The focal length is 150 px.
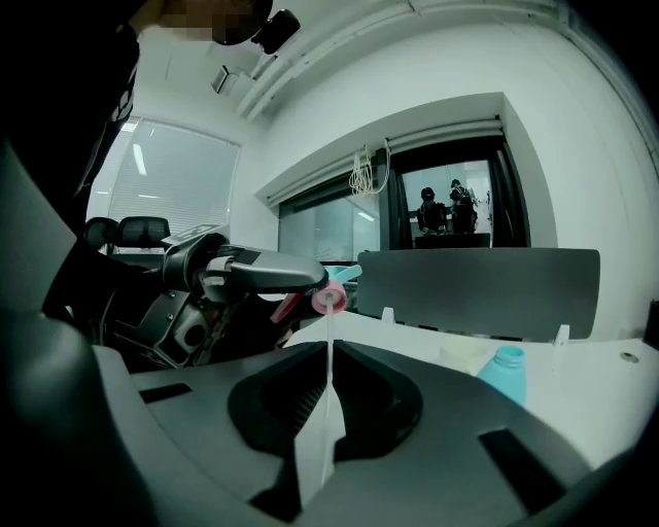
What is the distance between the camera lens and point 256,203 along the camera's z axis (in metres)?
1.630

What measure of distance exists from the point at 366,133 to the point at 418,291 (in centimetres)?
94.0

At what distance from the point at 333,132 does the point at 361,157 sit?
265 millimetres

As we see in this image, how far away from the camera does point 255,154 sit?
1.527 meters

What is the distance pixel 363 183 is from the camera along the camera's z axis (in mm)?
896

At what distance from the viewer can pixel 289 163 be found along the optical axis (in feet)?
3.776

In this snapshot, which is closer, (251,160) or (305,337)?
(305,337)

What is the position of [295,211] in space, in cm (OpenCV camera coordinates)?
(-45.8, -69.5, 191.5)

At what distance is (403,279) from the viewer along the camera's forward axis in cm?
46.9

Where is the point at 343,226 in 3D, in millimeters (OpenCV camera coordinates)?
(131, -394, 1560)

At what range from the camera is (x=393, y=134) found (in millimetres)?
736

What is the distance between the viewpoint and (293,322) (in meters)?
0.133

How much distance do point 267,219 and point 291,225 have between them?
0.311 metres

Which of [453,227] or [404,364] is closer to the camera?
[404,364]

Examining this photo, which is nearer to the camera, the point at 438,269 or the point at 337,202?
the point at 438,269

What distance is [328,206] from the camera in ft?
5.433

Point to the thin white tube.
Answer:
(331, 328)

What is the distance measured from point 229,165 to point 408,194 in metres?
1.806
